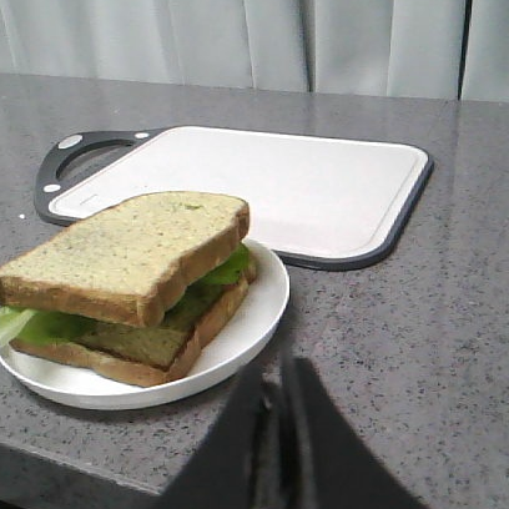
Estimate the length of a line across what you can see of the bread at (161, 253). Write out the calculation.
True span ≈ 13.6 cm
Opposite edges: (36, 309), (249, 214)
Apparent span = √((249 − 36)² + (309 − 214)²) = 233 px
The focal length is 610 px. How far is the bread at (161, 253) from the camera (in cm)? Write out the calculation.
Depth = focal length × true span / apparent span = 610 × 13.6 / 233 = 35.6 cm
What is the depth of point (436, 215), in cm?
50.5
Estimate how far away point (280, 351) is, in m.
0.36
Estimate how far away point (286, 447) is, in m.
0.09
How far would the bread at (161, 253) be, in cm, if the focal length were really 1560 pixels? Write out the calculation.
Depth = focal length × true span / apparent span = 1560 × 13.6 / 233 = 91.1 cm
